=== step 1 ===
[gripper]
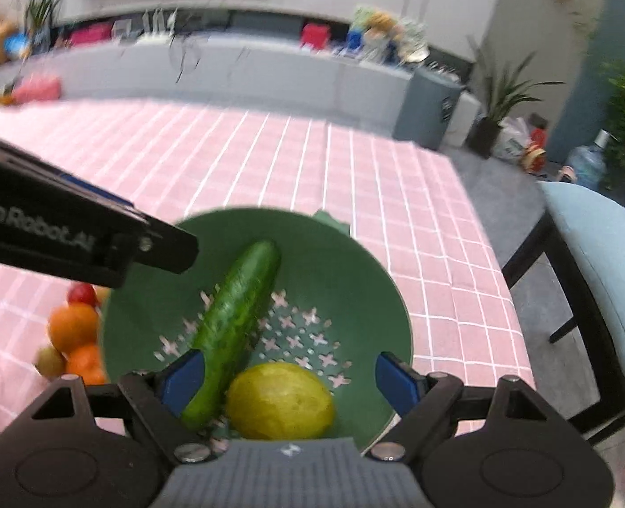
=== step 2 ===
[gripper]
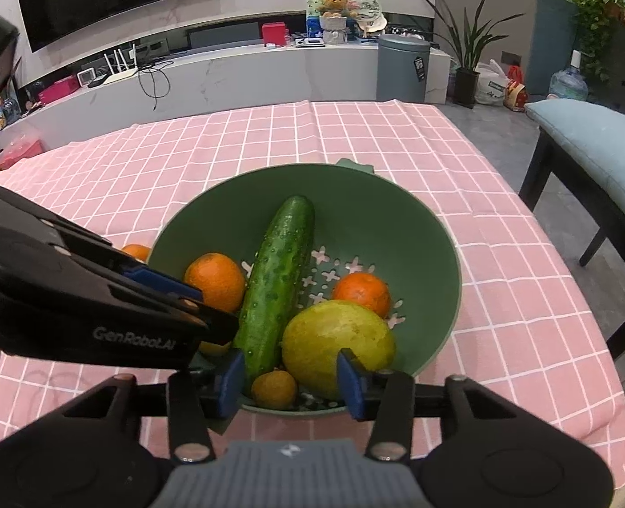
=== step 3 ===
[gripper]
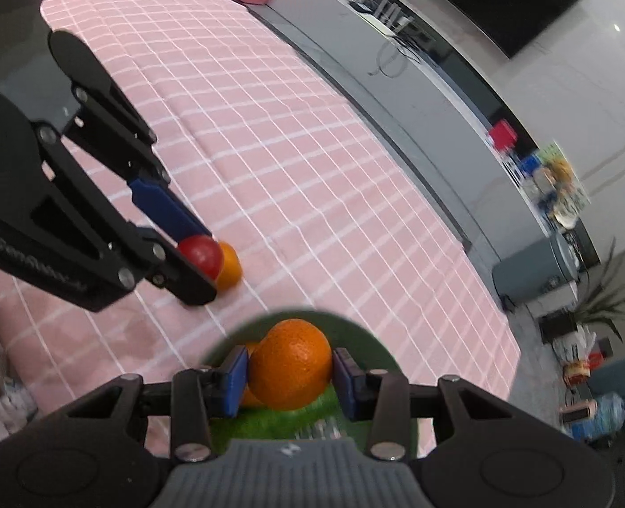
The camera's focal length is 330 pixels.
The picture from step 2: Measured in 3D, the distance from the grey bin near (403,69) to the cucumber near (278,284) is 136.6 cm.
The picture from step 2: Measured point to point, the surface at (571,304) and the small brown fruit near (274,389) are 28.8 cm apart.
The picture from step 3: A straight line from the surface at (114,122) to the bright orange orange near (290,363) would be 12.9 cm long.
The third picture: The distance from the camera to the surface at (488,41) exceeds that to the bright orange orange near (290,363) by 108.0 cm.
